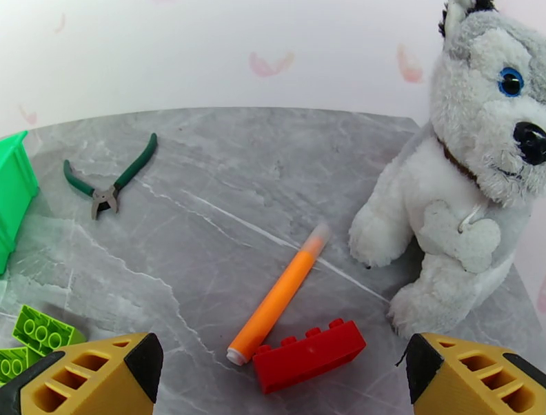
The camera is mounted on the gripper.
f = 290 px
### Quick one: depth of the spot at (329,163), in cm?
I'd say 33.3 centimeters.

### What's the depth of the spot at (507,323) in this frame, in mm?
About 177 millimeters from the camera.

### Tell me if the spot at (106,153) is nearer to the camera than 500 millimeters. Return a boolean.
true

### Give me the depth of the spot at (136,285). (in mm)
Roughly 202 millimeters from the viewpoint.

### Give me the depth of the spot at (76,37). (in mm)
Roughly 316 millimeters.

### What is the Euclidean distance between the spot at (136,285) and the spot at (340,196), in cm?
It's about 20.9 centimeters.

